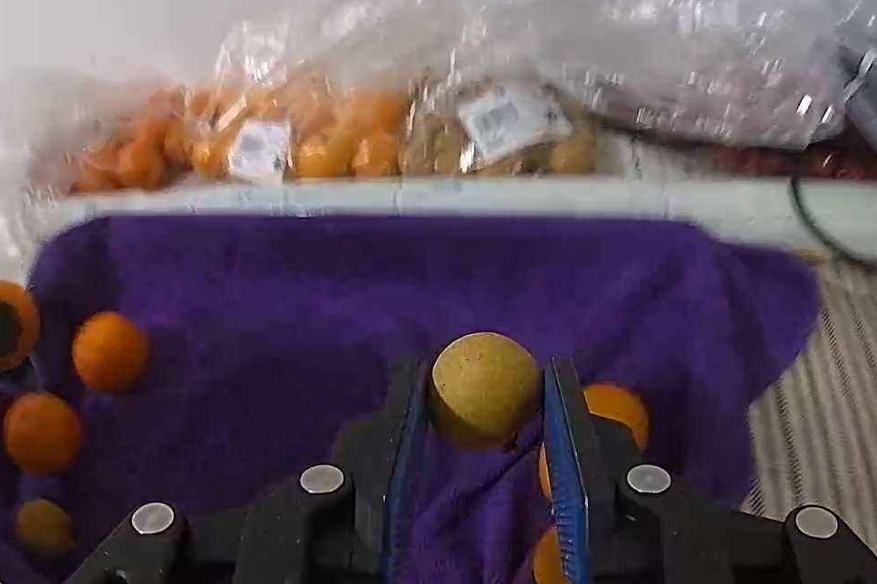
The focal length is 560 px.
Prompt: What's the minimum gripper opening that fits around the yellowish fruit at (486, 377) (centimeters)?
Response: 2.2 cm

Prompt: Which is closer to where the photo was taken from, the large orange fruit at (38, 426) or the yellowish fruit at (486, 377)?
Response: the yellowish fruit

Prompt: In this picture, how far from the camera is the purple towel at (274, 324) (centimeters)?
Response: 24.6 cm

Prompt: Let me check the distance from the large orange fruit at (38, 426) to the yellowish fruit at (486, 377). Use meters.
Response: 0.218 m

